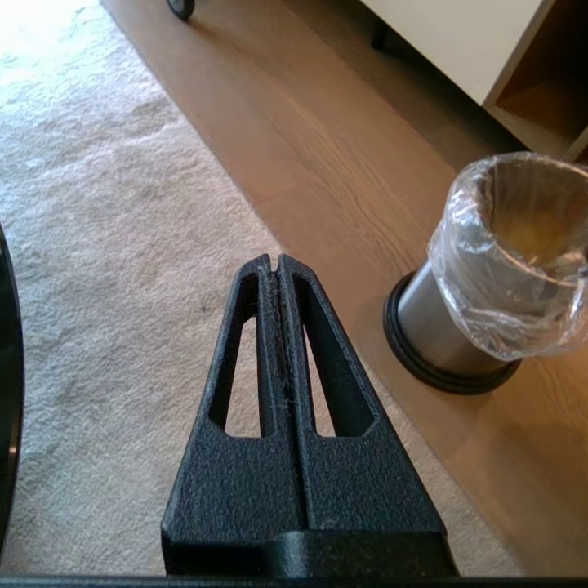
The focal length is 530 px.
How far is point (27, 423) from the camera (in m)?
0.780
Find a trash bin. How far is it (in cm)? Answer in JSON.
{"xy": [509, 296], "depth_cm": 60.4}
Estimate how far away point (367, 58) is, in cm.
127.1
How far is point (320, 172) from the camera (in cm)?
107.2
